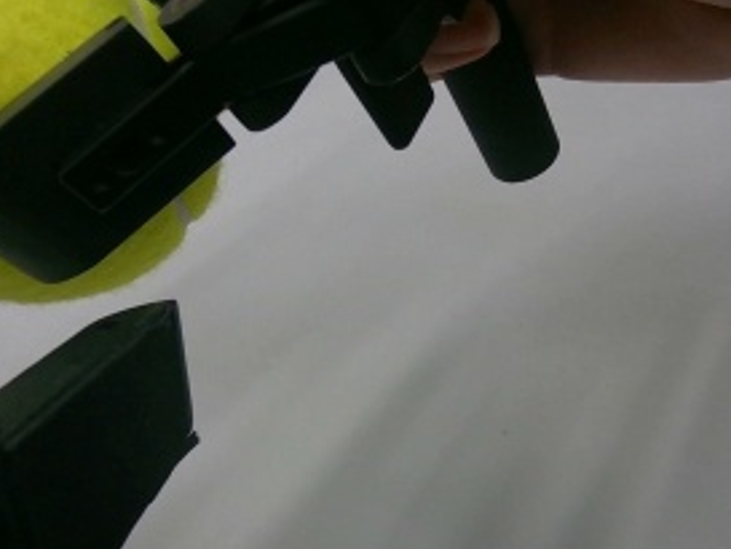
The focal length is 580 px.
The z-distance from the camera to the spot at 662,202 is 32.7 cm.
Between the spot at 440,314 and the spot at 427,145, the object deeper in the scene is the spot at 427,145.
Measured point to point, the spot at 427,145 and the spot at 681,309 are 24.6 cm apart.
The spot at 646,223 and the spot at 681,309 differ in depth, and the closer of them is the spot at 681,309.
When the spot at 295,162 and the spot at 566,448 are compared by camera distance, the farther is the spot at 295,162.
